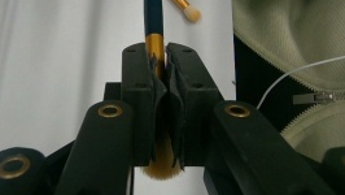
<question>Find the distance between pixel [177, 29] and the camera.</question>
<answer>23.5 cm</answer>
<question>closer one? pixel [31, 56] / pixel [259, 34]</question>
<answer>pixel [31, 56]</answer>
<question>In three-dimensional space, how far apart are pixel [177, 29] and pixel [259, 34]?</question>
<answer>8.8 cm</answer>
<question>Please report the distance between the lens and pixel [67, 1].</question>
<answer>21.8 cm</answer>
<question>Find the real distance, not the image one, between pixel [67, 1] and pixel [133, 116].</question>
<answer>18.3 cm</answer>
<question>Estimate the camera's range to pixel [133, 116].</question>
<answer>7.3 cm</answer>
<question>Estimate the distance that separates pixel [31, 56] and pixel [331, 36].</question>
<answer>24.7 cm</answer>
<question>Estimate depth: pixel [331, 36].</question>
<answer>25.2 cm</answer>
